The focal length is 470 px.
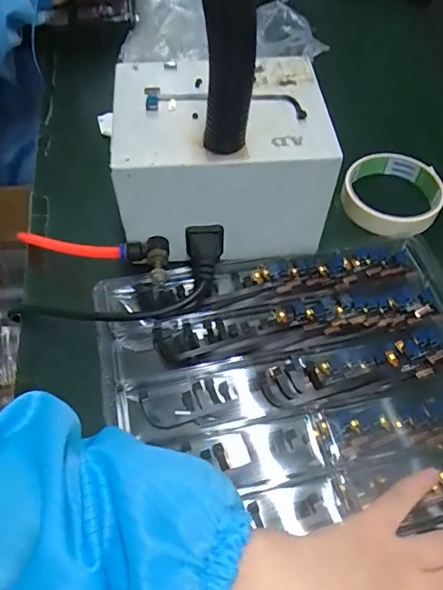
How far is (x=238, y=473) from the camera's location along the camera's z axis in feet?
0.97

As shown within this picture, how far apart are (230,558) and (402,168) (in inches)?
14.93

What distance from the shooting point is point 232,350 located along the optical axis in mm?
332

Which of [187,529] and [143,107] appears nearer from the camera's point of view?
[187,529]

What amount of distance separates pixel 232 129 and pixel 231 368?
0.16 meters

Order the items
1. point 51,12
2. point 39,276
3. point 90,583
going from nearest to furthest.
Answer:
point 90,583 → point 39,276 → point 51,12

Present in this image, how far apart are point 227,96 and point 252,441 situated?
21.9cm

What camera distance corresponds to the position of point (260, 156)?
1.033ft

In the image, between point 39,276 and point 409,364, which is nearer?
point 409,364

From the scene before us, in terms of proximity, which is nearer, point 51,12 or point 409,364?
point 409,364

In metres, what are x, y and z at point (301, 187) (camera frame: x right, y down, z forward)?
(0.057, -0.077, 0.336)

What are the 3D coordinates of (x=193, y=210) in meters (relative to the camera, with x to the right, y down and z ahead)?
(-0.021, -0.063, 0.347)

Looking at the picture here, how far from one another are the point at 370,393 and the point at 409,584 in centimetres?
12.3

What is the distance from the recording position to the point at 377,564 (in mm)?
222

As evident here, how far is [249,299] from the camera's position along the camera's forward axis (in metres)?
0.36

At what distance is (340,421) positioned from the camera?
312 millimetres

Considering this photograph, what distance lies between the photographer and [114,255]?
36.3 centimetres

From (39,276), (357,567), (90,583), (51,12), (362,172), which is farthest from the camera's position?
(51,12)

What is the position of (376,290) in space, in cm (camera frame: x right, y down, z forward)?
(12.1, -0.4, 36.7)

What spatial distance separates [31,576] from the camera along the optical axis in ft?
0.63

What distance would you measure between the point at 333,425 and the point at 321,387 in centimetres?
2.7

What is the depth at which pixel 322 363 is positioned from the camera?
335 millimetres

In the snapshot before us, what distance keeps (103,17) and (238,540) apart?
1.940 ft
